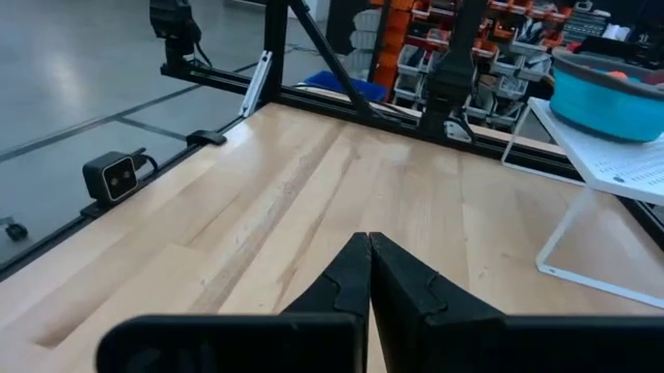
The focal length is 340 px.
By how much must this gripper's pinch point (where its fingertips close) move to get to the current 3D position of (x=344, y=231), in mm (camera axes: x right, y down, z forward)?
(4, 36, 313)

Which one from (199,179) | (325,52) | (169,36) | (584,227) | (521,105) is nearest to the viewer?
(199,179)

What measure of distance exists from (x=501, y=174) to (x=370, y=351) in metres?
0.475

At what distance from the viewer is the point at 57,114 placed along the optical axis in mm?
2190

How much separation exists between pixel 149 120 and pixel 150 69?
1189 mm

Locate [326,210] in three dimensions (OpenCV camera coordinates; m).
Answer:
(-0.010, 0.030, 0.453)

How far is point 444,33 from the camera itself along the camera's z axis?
220.8cm

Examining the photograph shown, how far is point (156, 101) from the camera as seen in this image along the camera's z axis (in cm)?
261.4

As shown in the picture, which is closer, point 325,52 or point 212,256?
point 212,256

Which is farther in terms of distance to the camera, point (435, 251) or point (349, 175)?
point (349, 175)

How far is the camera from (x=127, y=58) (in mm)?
3338

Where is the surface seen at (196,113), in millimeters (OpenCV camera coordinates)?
(-1047, -574, 2556)

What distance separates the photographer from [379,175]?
0.555 metres

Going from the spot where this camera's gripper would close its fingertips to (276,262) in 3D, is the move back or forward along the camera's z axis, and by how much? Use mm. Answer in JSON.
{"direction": "forward", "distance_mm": 252}

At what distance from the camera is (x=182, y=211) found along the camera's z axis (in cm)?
40.6

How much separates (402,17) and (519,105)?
39.32 inches

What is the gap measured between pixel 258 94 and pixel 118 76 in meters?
2.946

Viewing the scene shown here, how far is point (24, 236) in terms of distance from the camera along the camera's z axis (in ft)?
4.330

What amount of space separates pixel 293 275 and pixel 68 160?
79.72 inches

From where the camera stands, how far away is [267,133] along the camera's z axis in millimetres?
625

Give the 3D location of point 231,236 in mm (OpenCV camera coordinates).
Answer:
(-116, 55, 384)

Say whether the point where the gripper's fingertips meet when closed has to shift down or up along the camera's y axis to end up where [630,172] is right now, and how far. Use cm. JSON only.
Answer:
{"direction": "up", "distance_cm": 3.6}

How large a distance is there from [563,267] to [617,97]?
0.223m

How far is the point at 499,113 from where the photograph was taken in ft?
7.053

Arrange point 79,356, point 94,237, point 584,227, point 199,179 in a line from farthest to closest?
point 584,227
point 199,179
point 94,237
point 79,356

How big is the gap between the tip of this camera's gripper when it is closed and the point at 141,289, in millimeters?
283

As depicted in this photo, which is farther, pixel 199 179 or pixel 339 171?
pixel 339 171
